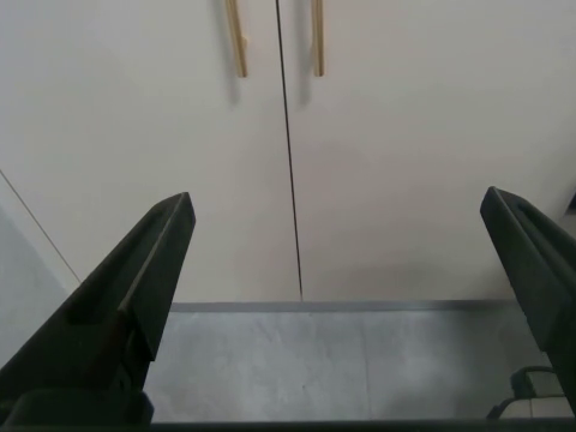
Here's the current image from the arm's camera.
Question: Along the viewing direction, how far away is the point at [201, 189]? A rough figure will do. Reply in plain English.
Answer: Maybe 0.53 metres.

Question: Quick check: how far is the point at [18, 83] from the point at [29, 148]? A rough figure will do. Reply in plain English.
Answer: I get 0.09 metres.

Question: What distance separates the point at [462, 84] from the camera? A rough figure will do. Reply in plain English.
Answer: 0.42 metres from the camera.

Question: What is the distance between the camera and the point at [253, 237]? A rough figure will do. Reply in plain English.
Answer: 0.59 metres from the camera.

Question: From the point at [301, 18], how far is the point at [77, 222]? A rough figure will do. Reply in plain English.
Answer: Straight line: 0.43 metres.

Question: Tell me the distance from the viewpoint to the point at [18, 83]. A rough figure will do. Reply in plain English.
Answer: About 0.44 metres.

